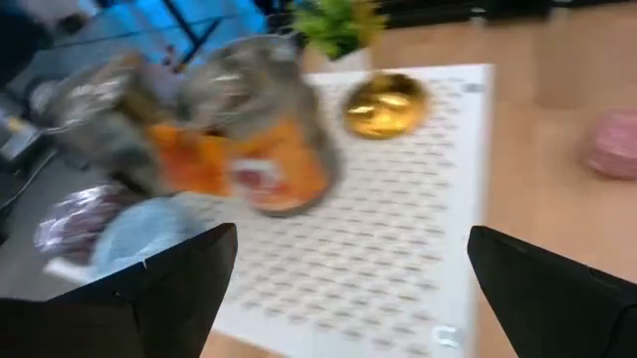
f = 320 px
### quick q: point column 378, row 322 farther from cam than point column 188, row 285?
yep

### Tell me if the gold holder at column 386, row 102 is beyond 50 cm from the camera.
nope

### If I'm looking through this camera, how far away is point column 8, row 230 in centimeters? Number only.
208.1

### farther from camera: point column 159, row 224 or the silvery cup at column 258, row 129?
point column 159, row 224

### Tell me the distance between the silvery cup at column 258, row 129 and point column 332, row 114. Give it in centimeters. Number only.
12.4

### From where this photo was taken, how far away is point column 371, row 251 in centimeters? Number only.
19.4

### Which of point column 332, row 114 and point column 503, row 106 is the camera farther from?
point column 503, row 106

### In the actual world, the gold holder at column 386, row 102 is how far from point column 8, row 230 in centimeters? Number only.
280.9

